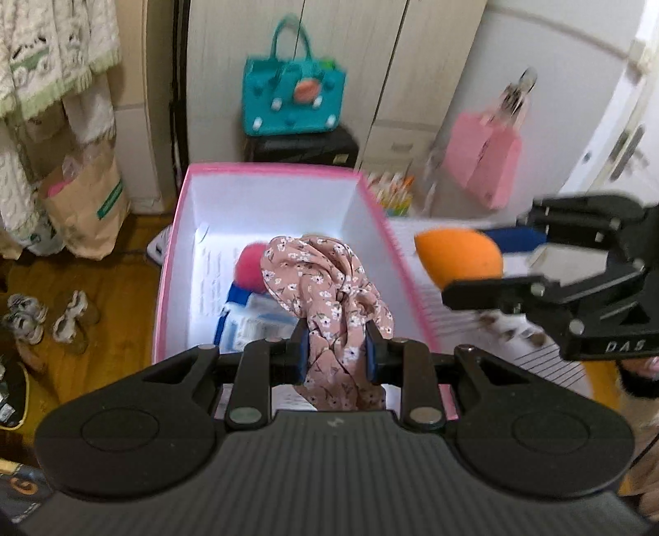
more distant: the sponge at (459, 258) or the teal bag at (295, 101)	the teal bag
spatial distance the pink box at (379, 215) to the teal bag at (295, 101)	0.650 m
camera depth of the floral cloth at (325, 289)	0.157 m
depth at point (348, 224)	0.395 m
point (305, 35)/the pink box at (379, 215) farther from lens	point (305, 35)
